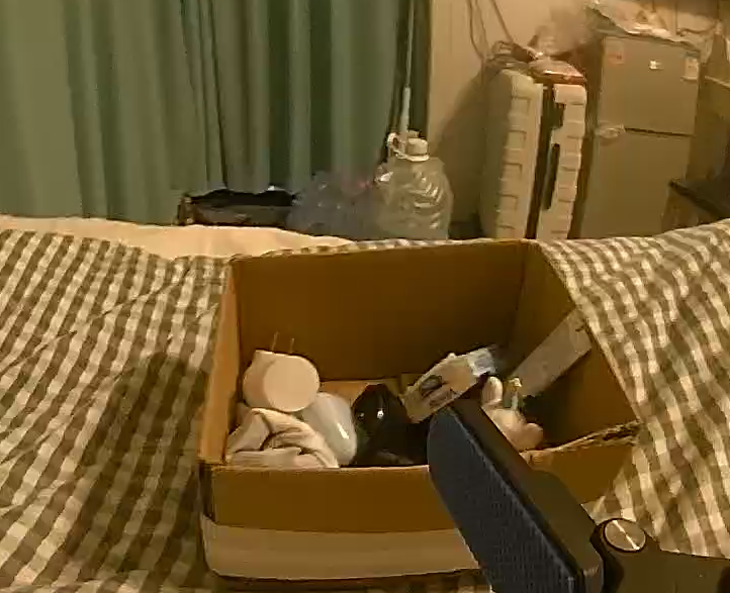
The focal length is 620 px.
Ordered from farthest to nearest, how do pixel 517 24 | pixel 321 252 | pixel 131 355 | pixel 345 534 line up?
pixel 517 24
pixel 131 355
pixel 321 252
pixel 345 534

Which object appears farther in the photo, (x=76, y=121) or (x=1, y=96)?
(x=76, y=121)

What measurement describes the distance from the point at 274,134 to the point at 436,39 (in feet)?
2.440

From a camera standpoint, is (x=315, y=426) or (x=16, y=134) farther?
(x=16, y=134)

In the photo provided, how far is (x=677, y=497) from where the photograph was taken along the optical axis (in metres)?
0.346

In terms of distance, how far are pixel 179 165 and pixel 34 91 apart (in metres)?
1.105

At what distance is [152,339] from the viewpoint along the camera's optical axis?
47.4cm

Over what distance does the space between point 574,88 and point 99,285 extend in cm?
169.7

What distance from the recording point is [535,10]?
82.33 inches

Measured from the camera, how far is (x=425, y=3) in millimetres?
2121

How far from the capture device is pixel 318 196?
80.20 inches

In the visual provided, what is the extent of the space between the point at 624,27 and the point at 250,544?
206.3 centimetres

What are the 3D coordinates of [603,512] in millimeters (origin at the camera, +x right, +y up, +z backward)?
(163, -139, -370)

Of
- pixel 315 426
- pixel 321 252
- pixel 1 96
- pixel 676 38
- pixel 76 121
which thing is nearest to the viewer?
pixel 315 426

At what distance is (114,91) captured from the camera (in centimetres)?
153.0

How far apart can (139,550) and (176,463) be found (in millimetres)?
72

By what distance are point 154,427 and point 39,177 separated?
3.277ft

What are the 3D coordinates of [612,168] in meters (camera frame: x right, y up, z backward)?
(0.853, 0.390, -1.954)

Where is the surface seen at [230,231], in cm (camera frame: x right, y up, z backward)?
(-17.4, 8.4, -79.1)

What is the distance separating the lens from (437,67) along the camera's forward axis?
222.3 cm

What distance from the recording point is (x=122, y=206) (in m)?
1.689

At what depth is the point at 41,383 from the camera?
16.05 inches

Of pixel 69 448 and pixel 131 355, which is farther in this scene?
pixel 131 355
